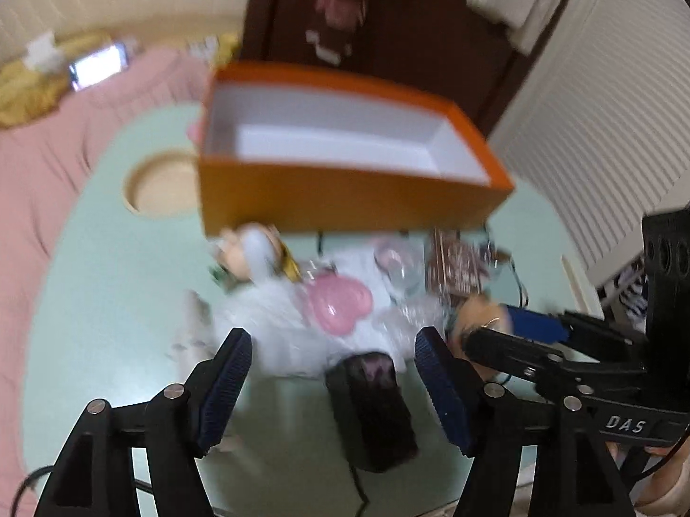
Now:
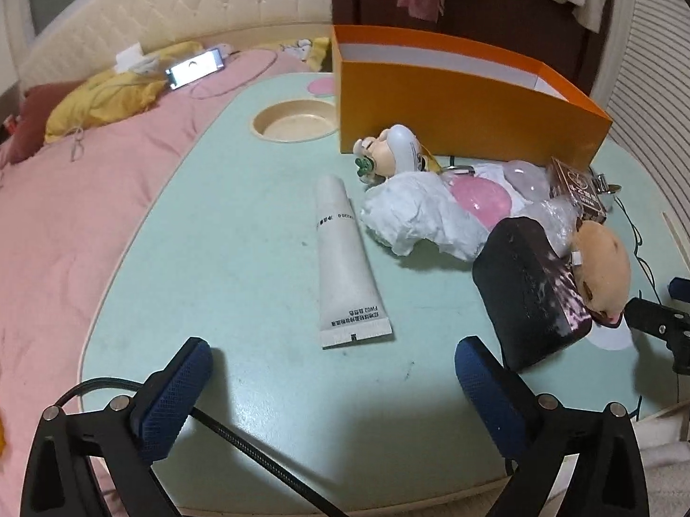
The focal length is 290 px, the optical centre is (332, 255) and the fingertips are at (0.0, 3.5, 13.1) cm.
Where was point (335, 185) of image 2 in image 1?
[189, 302]
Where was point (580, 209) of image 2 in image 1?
[447, 302]
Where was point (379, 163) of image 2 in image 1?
[235, 270]
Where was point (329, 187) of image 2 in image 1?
[183, 306]
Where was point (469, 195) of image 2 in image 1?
[325, 304]
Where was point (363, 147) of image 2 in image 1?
[219, 250]
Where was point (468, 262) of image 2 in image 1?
[319, 376]
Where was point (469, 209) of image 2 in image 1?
[322, 322]
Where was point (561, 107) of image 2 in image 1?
[449, 186]
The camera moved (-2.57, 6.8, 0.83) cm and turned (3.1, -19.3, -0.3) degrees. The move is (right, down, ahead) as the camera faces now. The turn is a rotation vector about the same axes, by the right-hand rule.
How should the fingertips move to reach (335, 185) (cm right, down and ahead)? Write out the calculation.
Match in image 1: (189, 302)
Lens distortion: large, but it has little effect on this depth
Corrected for the turn = (189, 302) rotated by (-3.1, 19.3, 0.3) degrees = (296, 313)
Shift in y = 313 − 185 = 128 px
Pixels from centre = 313 − 255 = 58 px
Depth = (focal length × move down − pixels from centre × move ahead) ÷ shift = (290 × 6.8 − 58 × 0.83) ÷ 128 = (1972 − 48.14) ÷ 128 = 1923.86 ÷ 128 = 15.0 cm
Right of the camera = (x − centre x) × depth ÷ focal length = (335 − 332) × 15.0 ÷ 290 = 0.2 cm
Down from the camera = (y − centre y) × depth ÷ focal length = (185 − 255) × 15.0 ÷ 290 = -3.6 cm
Offset = (right, down, depth) − fingertips = (0.2, -3.6, 15.0) − (0.0, 3.5, 13.1) = (0.2, -7.1, 1.9) cm
Between the fingers? no
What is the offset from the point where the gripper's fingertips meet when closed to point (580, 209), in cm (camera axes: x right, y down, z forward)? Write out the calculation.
Match in image 1: (447, 302)
Lens distortion: too large to triangulate
Estimated depth ≈ 13.7 cm
Right of the camera ≈ 16.3 cm
Down from the camera ≈ -3.0 cm
Offset = (right, down, depth) − fingertips = (16.3, -3.0, 13.7) − (0.0, 3.5, 13.1) = (16.3, -6.5, 0.6) cm
Between the fingers? no
